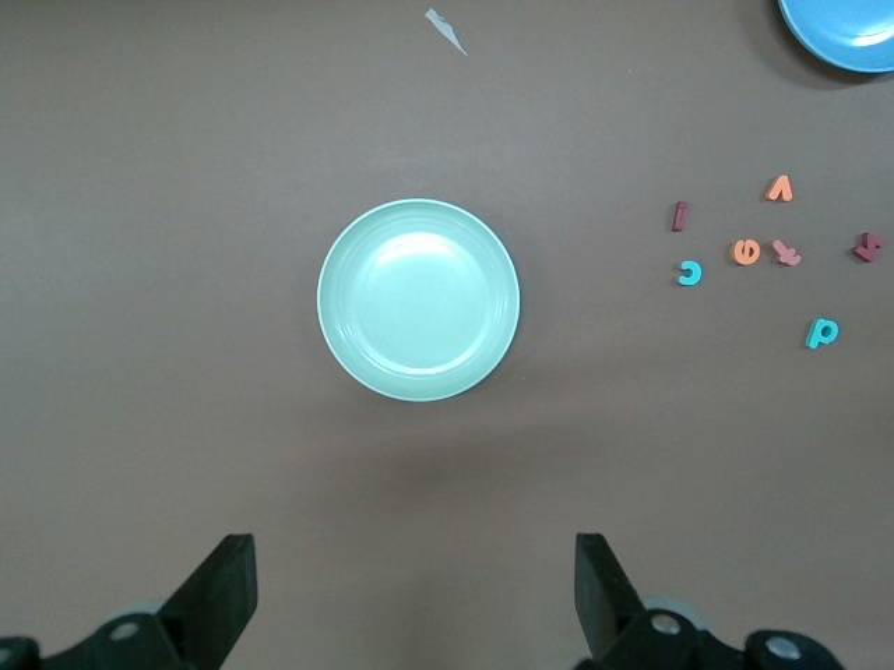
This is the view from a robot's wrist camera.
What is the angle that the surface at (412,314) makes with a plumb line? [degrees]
89°
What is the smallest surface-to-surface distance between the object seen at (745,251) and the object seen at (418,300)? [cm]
21.9 cm
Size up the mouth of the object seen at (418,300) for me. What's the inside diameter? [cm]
18.6 cm
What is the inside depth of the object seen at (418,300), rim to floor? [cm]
2.0 cm
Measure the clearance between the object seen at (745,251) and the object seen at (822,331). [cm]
9.1 cm
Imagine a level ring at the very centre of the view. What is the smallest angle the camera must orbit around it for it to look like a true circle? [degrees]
8°
